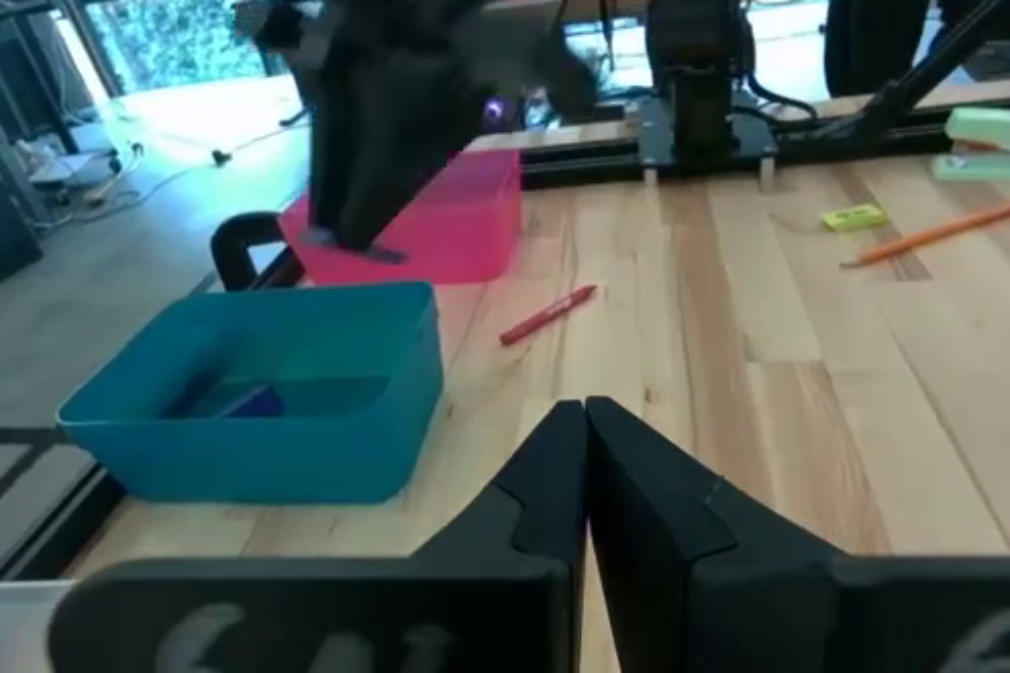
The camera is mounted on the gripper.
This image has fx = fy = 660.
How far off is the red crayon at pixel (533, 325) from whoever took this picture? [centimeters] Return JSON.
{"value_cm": 45.5}
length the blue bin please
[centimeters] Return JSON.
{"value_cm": 19.8}
